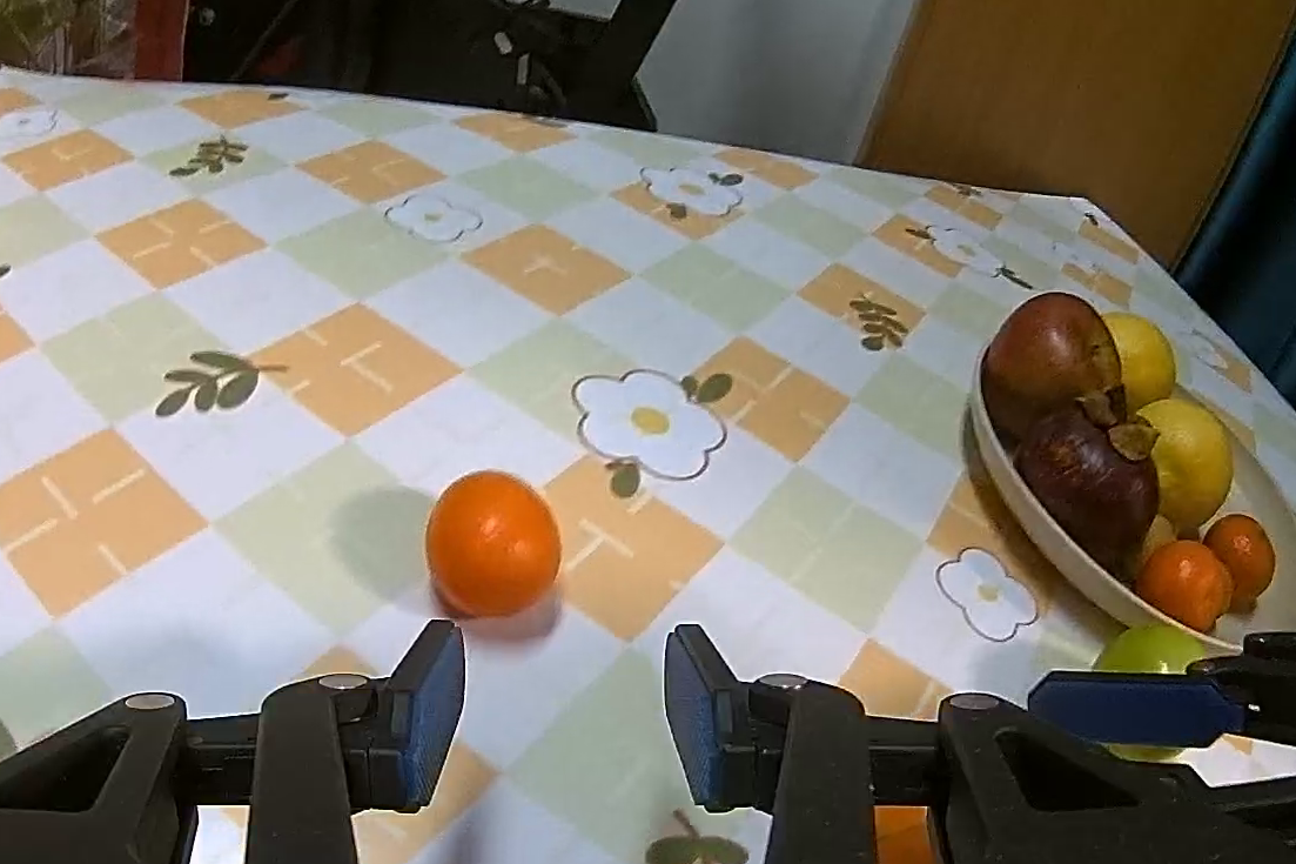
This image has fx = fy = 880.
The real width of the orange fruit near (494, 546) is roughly 1.4 in.
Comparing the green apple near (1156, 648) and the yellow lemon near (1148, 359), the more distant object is the yellow lemon.
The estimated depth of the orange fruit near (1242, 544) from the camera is 11.2 in.
